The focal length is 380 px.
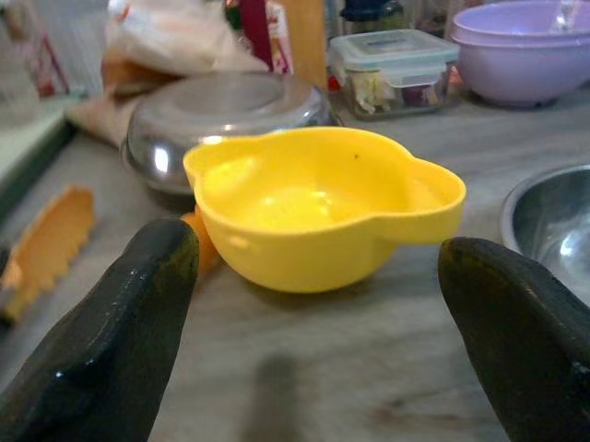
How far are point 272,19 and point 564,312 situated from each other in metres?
0.348

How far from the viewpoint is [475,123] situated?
353 mm

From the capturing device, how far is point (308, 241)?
146 mm

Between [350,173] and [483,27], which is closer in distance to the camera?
[350,173]

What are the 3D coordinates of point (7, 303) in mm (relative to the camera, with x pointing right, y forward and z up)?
(-141, 180, -41)

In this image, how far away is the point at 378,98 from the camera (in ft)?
1.200

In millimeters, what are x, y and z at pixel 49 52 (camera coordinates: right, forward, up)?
(-375, 561, 247)

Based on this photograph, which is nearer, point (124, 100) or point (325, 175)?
point (325, 175)

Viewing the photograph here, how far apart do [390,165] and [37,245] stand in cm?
20.1

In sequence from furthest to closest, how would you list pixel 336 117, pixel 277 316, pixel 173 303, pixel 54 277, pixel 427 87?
pixel 427 87
pixel 336 117
pixel 54 277
pixel 277 316
pixel 173 303

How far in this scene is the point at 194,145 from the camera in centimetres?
24.9

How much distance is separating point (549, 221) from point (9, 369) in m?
0.261

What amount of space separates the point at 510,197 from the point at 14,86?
19.79 inches

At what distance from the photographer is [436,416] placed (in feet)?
0.441

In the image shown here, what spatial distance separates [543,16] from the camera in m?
0.397

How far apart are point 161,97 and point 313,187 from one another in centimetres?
15.2

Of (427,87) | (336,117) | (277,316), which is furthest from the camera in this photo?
(427,87)

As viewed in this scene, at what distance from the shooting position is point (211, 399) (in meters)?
0.148

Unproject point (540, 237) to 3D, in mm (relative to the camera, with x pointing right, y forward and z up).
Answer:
(118, 184, -9)

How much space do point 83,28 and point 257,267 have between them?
0.590 meters

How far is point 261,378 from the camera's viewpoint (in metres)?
0.154

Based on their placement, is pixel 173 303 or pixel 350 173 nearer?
pixel 173 303

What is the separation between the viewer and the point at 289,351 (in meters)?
0.163
